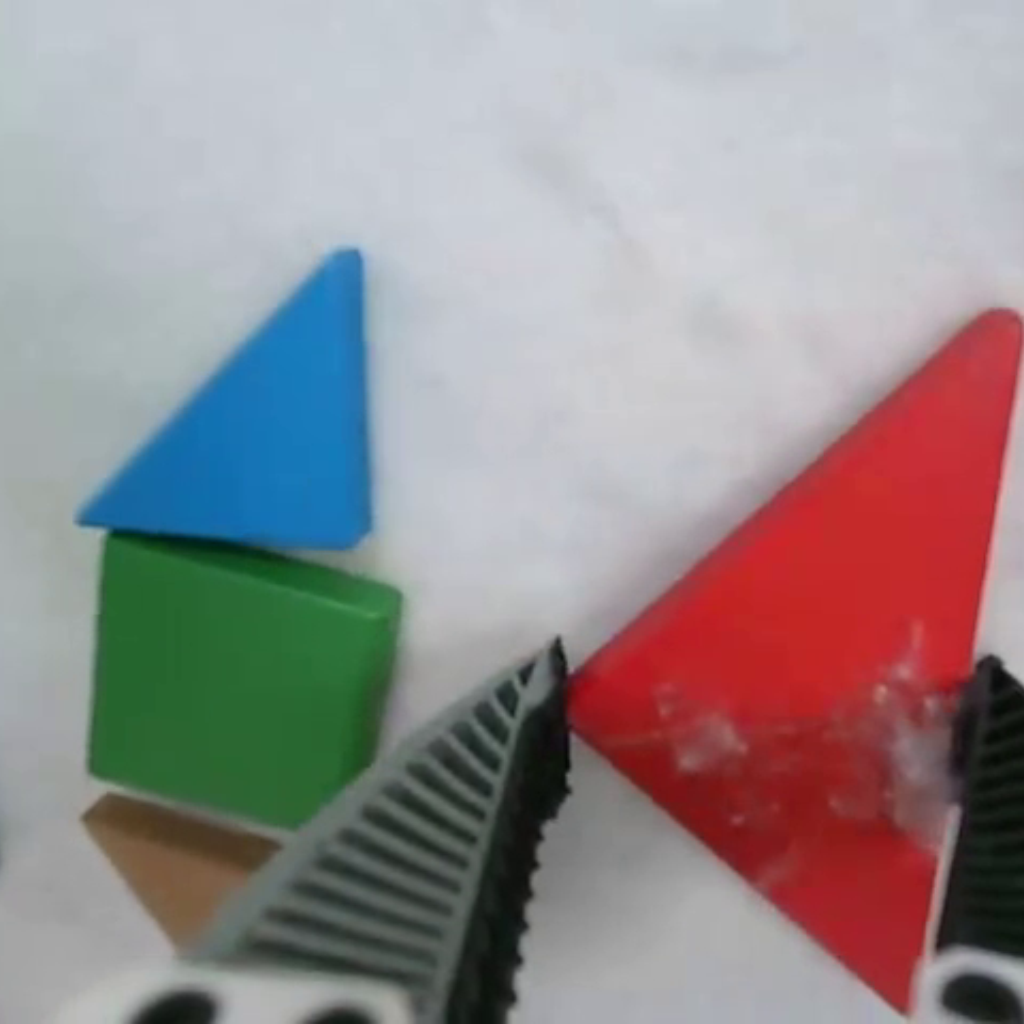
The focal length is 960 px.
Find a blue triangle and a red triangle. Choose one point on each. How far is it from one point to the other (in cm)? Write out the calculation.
Blue triangle: pixel (259, 427), depth: about 10.6 cm
Red triangle: pixel (824, 619), depth: about 11.0 cm
Difference across the image: about 6.6 cm
Depth difference = 11.0 - 10.6 = 0.4 cm
Straight-line distance = sqrt(difference across the image^2 + depth difference^2) = sqrt(6.6^2 + 0.4^2) = 6.6 cm
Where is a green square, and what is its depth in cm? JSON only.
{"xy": [237, 673], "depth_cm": 11.3}
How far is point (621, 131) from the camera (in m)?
0.100
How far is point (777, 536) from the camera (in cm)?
10.7
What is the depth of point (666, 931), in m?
0.139
